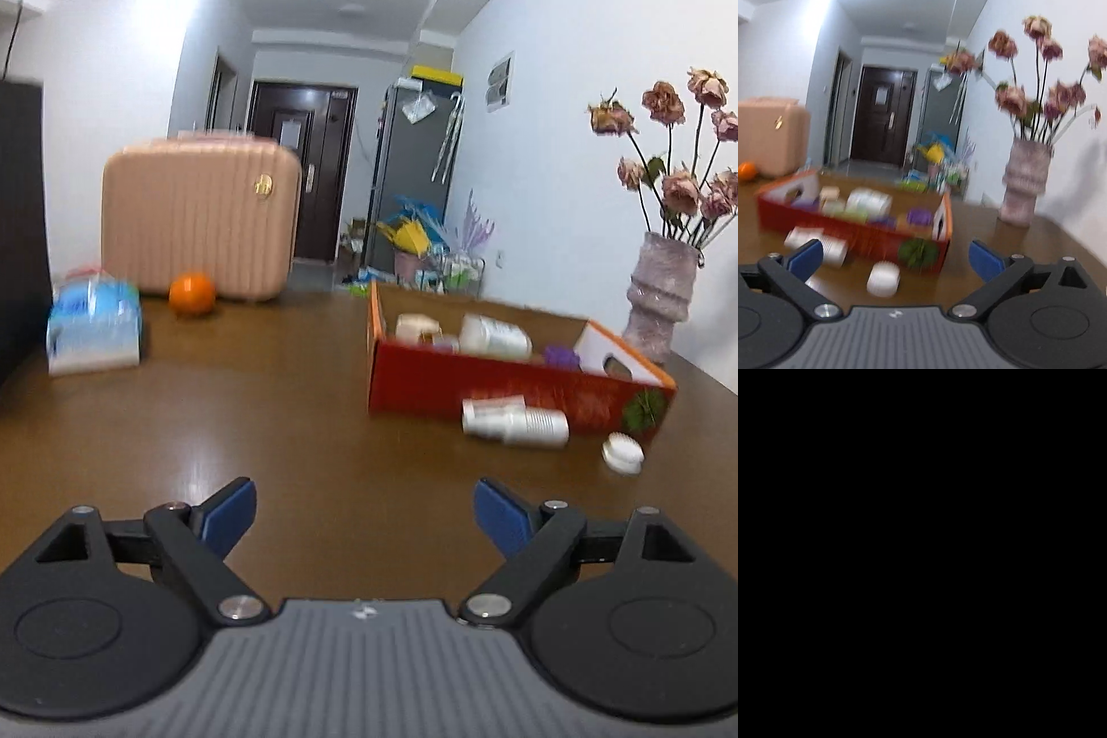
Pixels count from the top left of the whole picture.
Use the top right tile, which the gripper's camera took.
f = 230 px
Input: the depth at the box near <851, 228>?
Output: 12.7 inches
